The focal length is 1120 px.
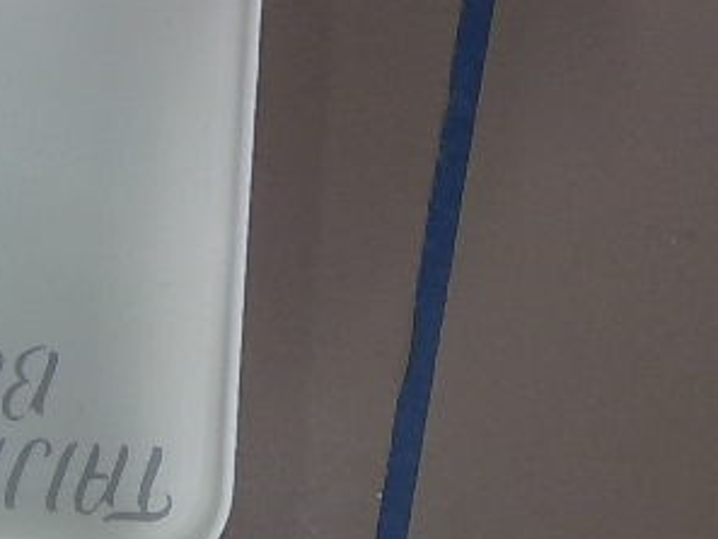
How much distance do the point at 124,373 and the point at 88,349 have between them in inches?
0.55

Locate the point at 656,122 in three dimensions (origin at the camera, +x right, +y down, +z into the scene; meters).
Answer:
(0.094, -0.047, 0.364)

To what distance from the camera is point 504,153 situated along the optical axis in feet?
1.18

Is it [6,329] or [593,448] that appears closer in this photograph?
[6,329]

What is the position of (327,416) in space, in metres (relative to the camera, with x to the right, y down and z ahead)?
(-0.010, 0.048, 0.365)

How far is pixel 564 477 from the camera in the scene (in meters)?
0.38

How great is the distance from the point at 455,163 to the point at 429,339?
5.7cm

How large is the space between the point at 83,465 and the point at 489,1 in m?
0.20

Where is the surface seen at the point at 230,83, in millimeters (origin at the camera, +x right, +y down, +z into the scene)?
(-40, -59, 347)

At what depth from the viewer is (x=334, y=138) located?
354 millimetres

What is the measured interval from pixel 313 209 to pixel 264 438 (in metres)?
0.08

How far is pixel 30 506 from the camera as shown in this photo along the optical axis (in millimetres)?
358

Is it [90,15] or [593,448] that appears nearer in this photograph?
[90,15]

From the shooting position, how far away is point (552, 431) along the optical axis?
37.2cm

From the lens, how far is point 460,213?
36.1cm

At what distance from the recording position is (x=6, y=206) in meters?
0.35

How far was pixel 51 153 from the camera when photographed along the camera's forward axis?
1.135 feet

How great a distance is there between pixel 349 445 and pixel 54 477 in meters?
0.10

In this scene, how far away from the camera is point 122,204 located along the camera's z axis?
0.35 m

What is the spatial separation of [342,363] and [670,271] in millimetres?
110
